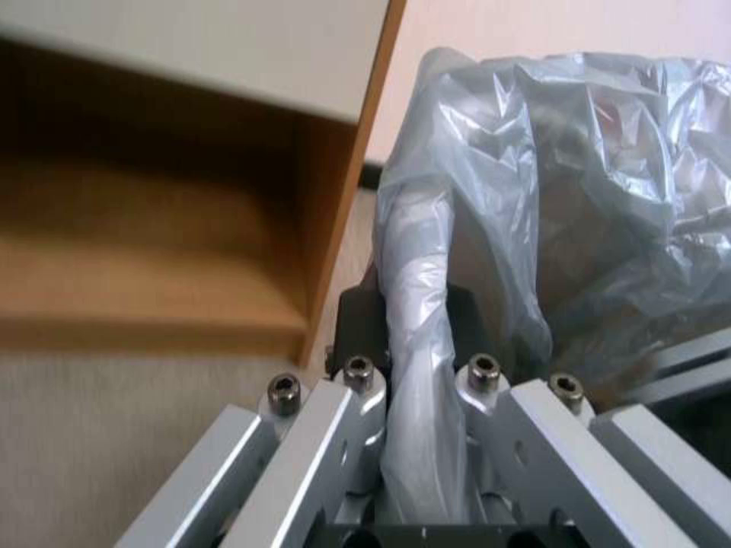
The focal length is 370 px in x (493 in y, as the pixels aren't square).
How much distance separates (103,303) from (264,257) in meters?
0.178

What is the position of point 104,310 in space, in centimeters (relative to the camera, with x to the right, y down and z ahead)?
(-26.3, 2.9, 37.2)

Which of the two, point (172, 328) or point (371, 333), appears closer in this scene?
point (371, 333)

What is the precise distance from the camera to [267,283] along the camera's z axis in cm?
46.1

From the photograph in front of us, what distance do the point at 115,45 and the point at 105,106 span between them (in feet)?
1.220

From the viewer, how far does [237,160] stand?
0.578 m

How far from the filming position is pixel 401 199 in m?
0.120

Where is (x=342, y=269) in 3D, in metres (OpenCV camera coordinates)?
(-0.039, -0.004, 0.640)

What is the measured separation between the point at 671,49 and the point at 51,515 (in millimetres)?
1174

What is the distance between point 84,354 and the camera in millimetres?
408

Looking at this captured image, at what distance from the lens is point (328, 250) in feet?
1.294

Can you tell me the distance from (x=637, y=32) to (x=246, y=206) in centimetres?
82.0

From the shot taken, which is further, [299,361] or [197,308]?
[299,361]

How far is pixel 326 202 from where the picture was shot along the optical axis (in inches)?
16.09

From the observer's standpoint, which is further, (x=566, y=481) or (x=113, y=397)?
(x=113, y=397)

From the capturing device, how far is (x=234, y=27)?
0.255 metres

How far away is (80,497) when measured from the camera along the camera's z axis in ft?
1.115
